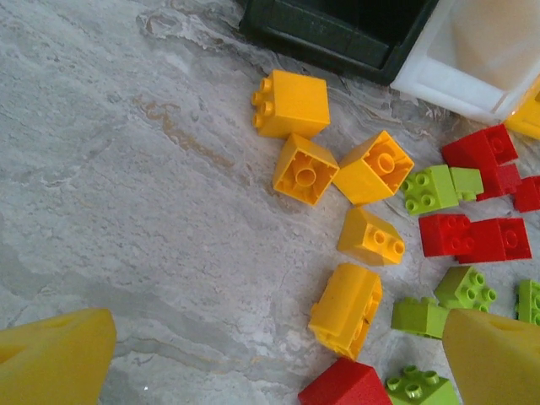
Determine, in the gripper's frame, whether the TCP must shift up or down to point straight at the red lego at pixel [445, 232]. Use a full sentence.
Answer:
To aim directly at the red lego at pixel [445, 232], the end effector must shift, in its own frame, down.
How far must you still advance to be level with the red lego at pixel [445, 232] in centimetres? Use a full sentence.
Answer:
In the gripper's forward direction, the gap from the tips to the red lego at pixel [445, 232] measures 14.7 cm.
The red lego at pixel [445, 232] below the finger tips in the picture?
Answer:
No.
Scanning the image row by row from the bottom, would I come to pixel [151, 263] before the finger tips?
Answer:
No.
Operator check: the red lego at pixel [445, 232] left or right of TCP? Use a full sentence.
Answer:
To bring the tool in line with the red lego at pixel [445, 232], nudge it right.
